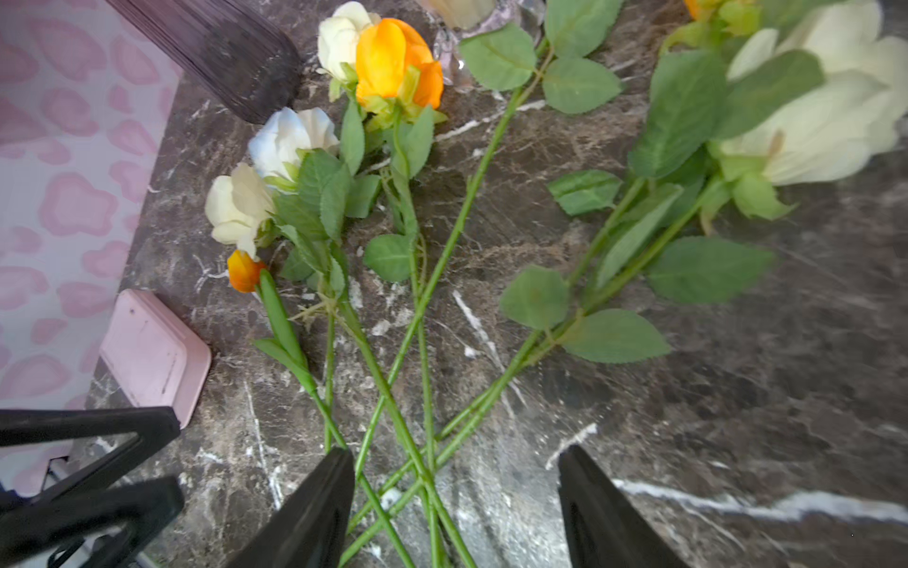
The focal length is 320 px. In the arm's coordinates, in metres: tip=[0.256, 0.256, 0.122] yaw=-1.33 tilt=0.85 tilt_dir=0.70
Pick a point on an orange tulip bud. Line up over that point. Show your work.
Orange tulip bud: at (243, 271)
Going straight down, the gripper lands at: (536, 424)
Offset right in the image ≈ -0.263 m
Offset up in the image ≈ 0.116 m
Image right, in the arm's axes = (cos(yaw), sin(yaw)) = (cos(-1.33), sin(-1.33)) = (0.238, -0.971)
Image up, in the arm's axes = (-sin(yaw), cos(yaw)) = (0.971, 0.238)
Move = offset right × image right + offset up × image up = -0.263 × (0.238, -0.971) + 0.116 × (0.971, 0.238) = (0.050, 0.283) m
Target = tip + move = (0.256, 0.256) + (0.050, 0.283) = (0.306, 0.539) m
Length of the move = √(0.050² + 0.283²) = 0.287 m
Lined up before moving (within 0.02 m)? 0.287 ≥ 0.02, so no
